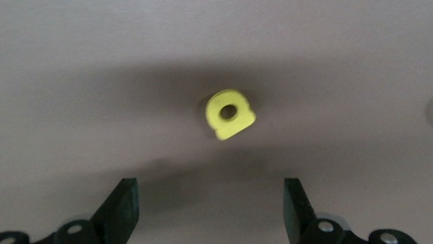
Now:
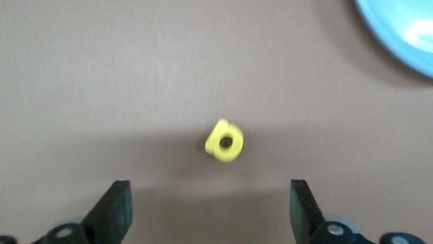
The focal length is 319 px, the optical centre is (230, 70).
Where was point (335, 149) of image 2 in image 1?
out of view
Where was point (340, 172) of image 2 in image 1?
out of view
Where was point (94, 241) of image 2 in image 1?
on the gripper
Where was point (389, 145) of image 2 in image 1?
out of view
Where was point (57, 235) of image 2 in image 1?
on the gripper
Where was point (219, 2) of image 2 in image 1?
out of view
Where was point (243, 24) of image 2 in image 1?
out of view
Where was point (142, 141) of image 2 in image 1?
out of view
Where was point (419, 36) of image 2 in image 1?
out of view
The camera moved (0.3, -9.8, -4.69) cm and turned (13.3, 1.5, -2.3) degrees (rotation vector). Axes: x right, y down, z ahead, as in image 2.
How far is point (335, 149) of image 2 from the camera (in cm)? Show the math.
In image 1: out of view, so can't triangulate
Estimated depth: about 25.5 cm
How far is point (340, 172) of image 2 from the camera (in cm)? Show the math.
In image 1: out of view, so can't triangulate
Estimated depth: about 25.4 cm
